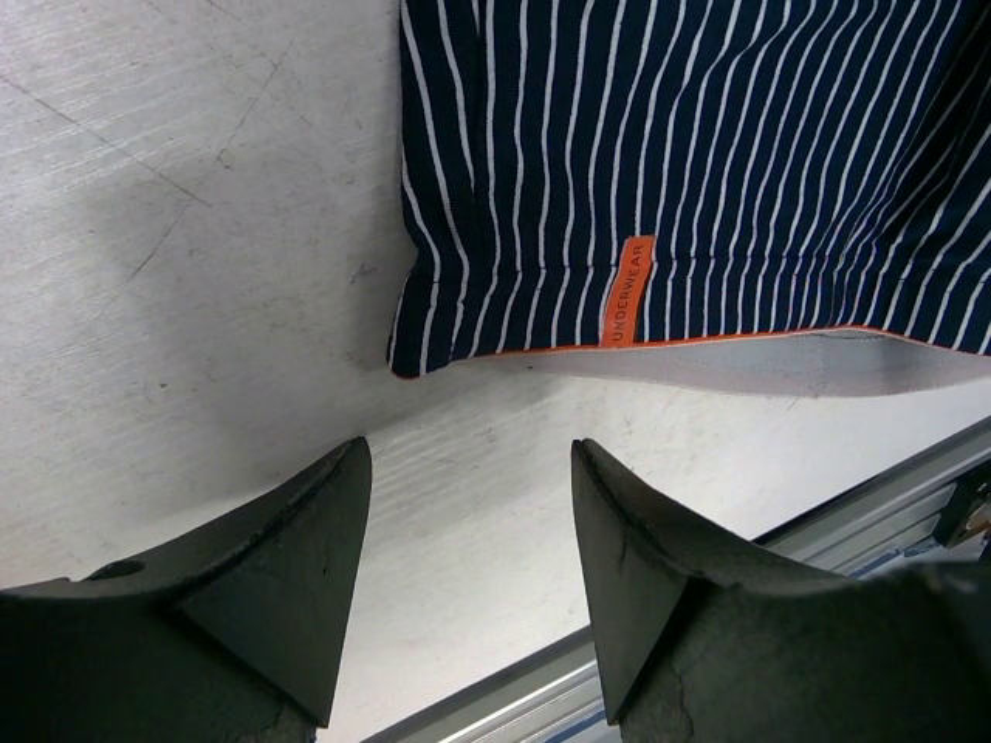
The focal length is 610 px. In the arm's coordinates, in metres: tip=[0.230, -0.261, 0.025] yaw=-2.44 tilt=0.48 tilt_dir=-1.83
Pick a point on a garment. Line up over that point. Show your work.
Garment: pixel (793, 147)
Where the gripper would land: (460, 418)
Offset right in the picture: about 0.086 m
Offset up in the picture: about 0.060 m
Picture right, in the arm's axes = (cos(yaw), sin(yaw)) = (cos(-2.44), sin(-2.44)) = (-0.764, -0.645)
Picture up, in the arm's axes = (-sin(yaw), cos(yaw)) = (0.645, -0.764)
Move = offset right * picture right + offset up * picture up = 0.086 * (-0.764, -0.645) + 0.060 * (0.645, -0.764) = (-0.027, -0.101) m
Target = tip + move = (0.230, -0.261) + (-0.027, -0.101) = (0.203, -0.362) m
Distance to move = sqrt((-0.027)^2 + (-0.101)^2) = 0.105 m
Lined up before the move (within 0.02 m)? 0.105 >= 0.02, so no
